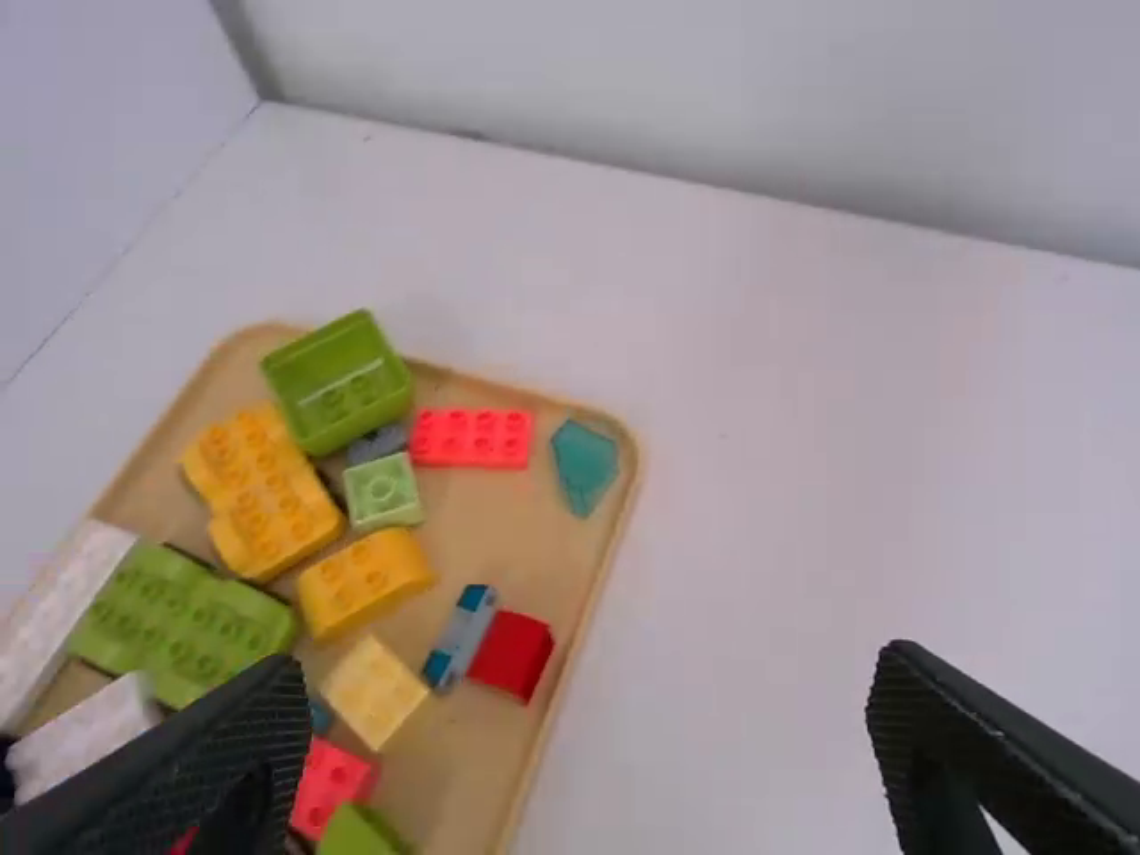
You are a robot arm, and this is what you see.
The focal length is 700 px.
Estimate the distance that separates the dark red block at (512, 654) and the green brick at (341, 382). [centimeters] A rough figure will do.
About 18 centimeters.
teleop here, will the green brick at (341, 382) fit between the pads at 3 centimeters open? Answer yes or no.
no
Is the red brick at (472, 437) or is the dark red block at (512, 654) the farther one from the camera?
The red brick lies farther out.
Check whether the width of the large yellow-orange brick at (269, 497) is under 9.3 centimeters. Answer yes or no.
yes
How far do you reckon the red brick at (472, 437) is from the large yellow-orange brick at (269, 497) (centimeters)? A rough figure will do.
Straight line: 11 centimeters.
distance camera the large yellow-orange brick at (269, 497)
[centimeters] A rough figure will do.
About 35 centimeters.
